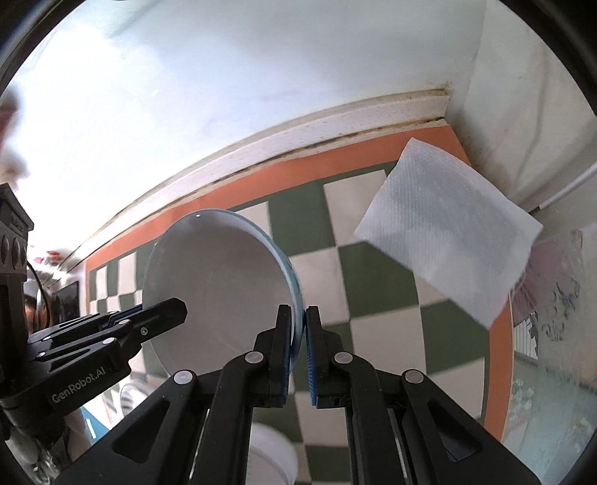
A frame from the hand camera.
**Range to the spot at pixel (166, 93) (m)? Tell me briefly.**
The spot at pixel (166, 93) sits about 0.157 m away.

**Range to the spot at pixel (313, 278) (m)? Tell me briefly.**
The spot at pixel (313, 278) sits about 0.247 m away.

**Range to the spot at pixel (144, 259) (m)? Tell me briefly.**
The spot at pixel (144, 259) sits about 0.348 m away.

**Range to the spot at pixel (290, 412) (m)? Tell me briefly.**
The spot at pixel (290, 412) sits about 0.227 m away.

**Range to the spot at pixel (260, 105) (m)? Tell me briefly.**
The spot at pixel (260, 105) sits about 0.210 m away.

